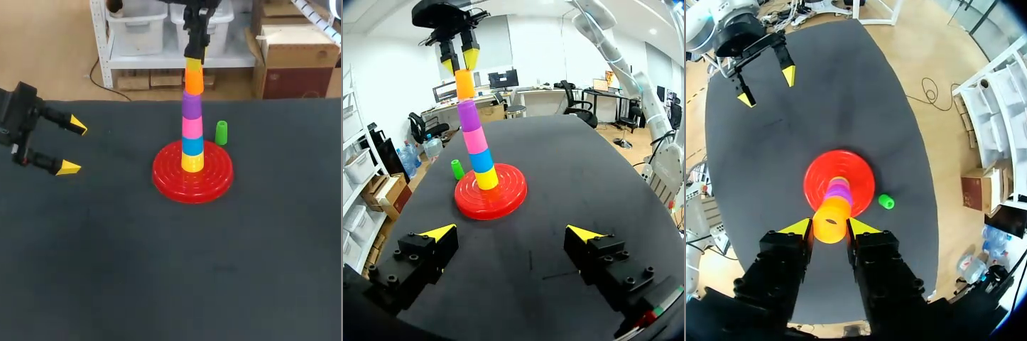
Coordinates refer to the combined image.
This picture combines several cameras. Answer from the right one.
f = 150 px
How far is the point at (876, 157) from where the picture was taken?
A: 0.091 metres
B: 0.746 metres
C: 0.370 metres
D: 0.184 metres
C
the camera and the orange cylinder at (831, 220) less than 0.08 metres apart?
A: No
B: Yes
A
Could you estimate how far the point at (816, 147) is from the camera?
A: 1.130 metres
B: 0.359 metres
C: 2.006 metres
D: 0.637 metres
B
Quick one: depth of the point at (744, 159)?
A: 0.158 metres
B: 0.345 metres
B
